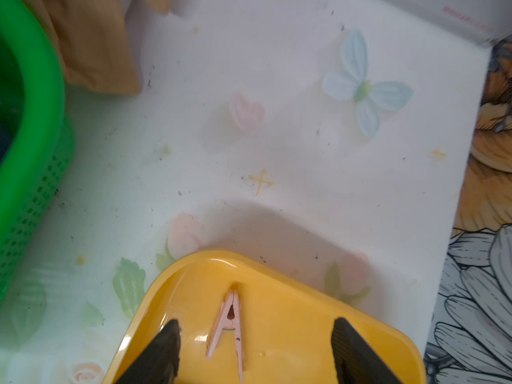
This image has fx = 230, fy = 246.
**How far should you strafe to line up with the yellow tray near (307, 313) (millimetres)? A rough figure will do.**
Best guess: 51 millimeters to the right.

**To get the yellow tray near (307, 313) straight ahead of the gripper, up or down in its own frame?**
Move the gripper down.

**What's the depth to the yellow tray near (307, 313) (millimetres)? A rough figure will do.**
Around 239 millimeters.

